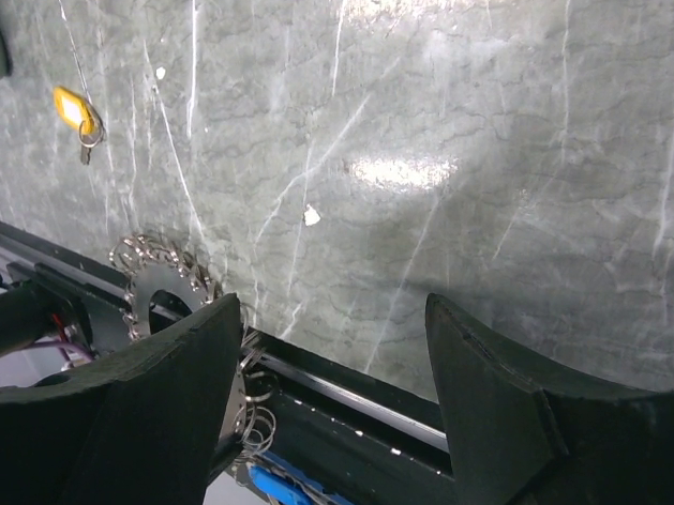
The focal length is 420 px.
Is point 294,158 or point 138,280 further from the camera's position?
point 138,280

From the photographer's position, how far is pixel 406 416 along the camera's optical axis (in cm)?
18.8

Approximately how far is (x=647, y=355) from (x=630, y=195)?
1.79 inches

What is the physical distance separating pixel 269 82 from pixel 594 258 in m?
0.126

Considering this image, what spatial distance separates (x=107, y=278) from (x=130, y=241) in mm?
89

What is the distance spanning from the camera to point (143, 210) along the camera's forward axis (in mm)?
266

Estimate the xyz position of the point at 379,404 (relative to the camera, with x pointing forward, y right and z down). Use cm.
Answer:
(19.7, 2.0, 7.2)

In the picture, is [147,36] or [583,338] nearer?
[583,338]

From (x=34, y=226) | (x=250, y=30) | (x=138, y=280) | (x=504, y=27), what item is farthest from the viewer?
(x=34, y=226)

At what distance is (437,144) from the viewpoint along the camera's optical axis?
0.128 meters

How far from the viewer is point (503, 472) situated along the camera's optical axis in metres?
0.075

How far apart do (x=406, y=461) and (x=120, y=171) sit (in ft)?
0.771

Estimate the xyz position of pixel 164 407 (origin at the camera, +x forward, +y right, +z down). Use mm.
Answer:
(88, -36, 32)

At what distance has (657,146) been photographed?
0.310 ft

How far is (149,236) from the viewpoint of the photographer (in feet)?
0.898

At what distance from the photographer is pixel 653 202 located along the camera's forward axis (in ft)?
0.324

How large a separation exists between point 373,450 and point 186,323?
0.435 ft

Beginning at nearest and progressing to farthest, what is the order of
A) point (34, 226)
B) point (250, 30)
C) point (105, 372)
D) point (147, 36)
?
1. point (105, 372)
2. point (250, 30)
3. point (147, 36)
4. point (34, 226)

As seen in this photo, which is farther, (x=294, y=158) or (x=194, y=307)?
(x=194, y=307)

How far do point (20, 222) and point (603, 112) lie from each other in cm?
53.8

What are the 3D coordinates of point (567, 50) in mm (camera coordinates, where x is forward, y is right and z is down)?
(99, 55, -48)

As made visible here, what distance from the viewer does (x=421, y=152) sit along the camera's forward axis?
132mm

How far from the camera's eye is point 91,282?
0.398 metres
